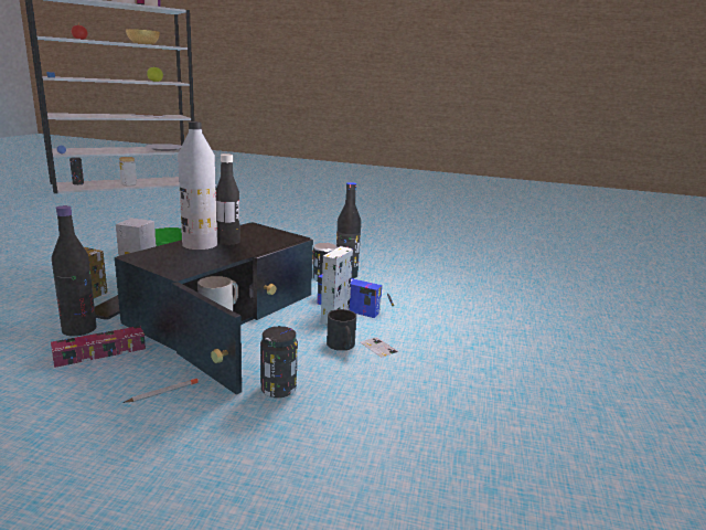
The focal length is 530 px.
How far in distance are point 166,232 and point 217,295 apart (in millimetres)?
615

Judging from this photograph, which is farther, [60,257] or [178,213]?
[178,213]

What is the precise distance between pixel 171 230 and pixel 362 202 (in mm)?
1163

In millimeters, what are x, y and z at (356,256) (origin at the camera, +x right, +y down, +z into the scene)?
(12, -26, 1676)

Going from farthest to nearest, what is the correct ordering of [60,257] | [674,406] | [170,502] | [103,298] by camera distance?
[103,298], [60,257], [674,406], [170,502]

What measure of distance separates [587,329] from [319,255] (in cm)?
79.0

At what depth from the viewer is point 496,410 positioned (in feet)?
3.468

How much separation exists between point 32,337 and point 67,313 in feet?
0.334

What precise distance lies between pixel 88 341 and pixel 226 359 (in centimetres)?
33.7

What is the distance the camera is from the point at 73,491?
2.608 feet

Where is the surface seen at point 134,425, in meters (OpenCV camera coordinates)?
(-0.393, 0.288, 0.948)

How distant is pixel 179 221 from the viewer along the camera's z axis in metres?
2.199

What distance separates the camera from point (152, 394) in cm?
102.9

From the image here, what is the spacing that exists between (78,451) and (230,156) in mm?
756

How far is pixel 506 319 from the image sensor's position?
146.7 cm

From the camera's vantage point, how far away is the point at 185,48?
262.7 centimetres

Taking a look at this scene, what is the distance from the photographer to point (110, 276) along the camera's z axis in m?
1.595

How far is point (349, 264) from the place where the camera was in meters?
1.375

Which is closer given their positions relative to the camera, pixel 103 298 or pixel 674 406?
pixel 674 406

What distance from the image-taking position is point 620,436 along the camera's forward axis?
999mm

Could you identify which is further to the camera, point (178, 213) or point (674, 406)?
point (178, 213)

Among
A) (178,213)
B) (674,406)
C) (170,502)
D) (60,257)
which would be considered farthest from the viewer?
(178,213)

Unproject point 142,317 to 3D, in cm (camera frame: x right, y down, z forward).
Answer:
(-49.7, 12.4, 124.8)
